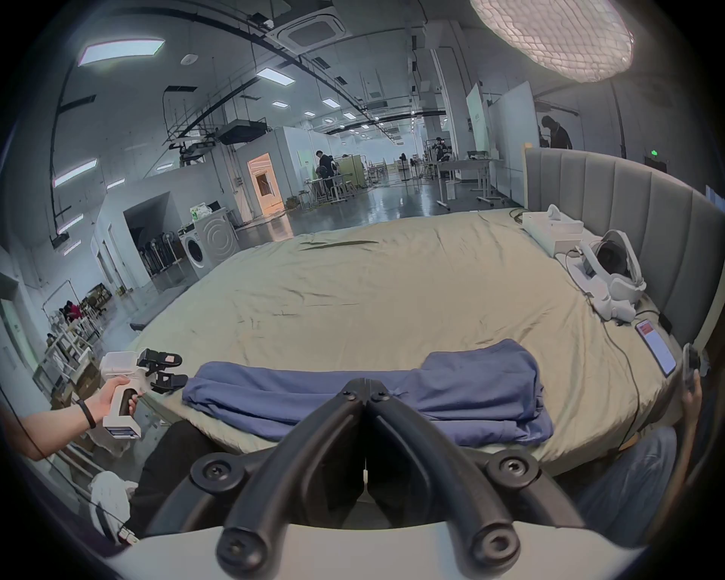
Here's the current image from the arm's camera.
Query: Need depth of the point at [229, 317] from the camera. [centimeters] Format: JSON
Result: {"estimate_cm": 60.6}
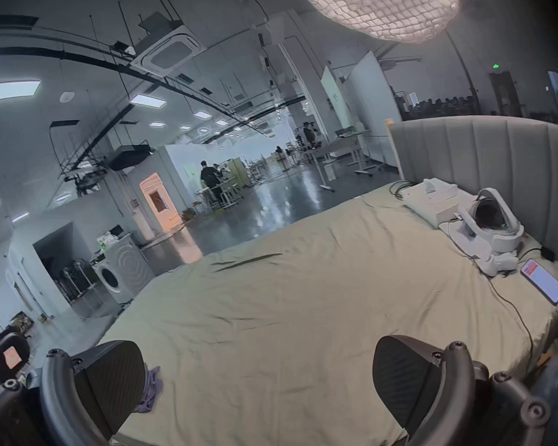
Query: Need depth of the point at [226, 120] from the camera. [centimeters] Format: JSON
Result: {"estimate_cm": 689.2}
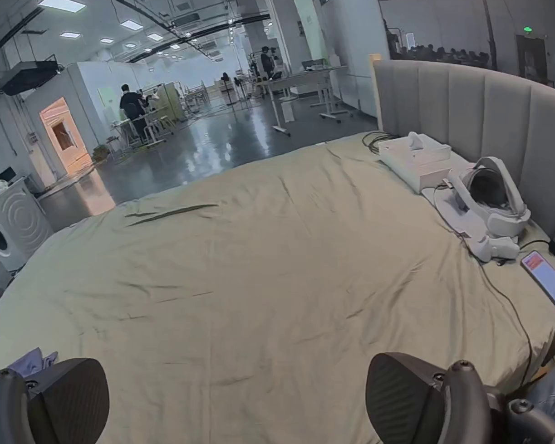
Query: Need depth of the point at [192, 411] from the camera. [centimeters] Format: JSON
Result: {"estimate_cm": 31.5}
